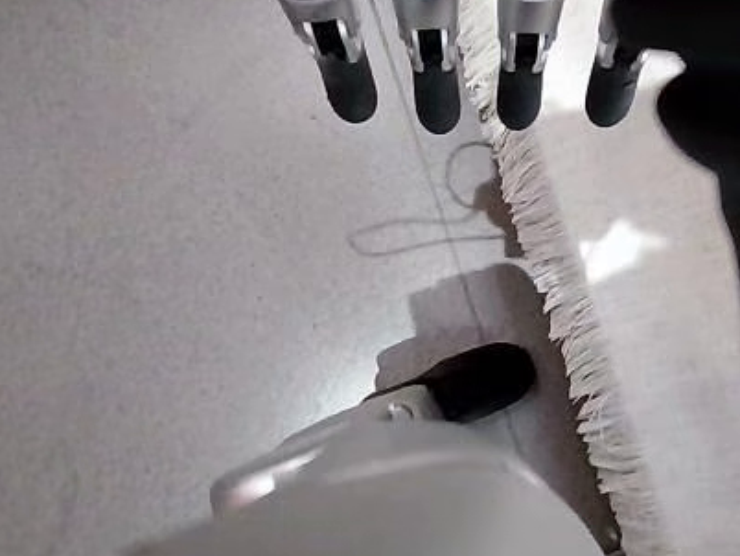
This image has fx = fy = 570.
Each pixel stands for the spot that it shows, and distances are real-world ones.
[request] What's the straight distance from the point at column 369, row 299 over to the point at column 238, row 317?
[reply] Estimated: 14.4 cm.
[request] Any idea how far the point at column 203, row 212 is from the point at column 11, row 78?
[reply] I'd say 29.1 cm.
[request] quick q: the point at column 510, row 175 farther from cam than the point at column 350, row 317? Answer yes or no.
[reply] no
[request] Please estimate how far the point at column 510, row 175 lies from the point at column 122, row 220.
[reply] Approximately 46.4 cm.
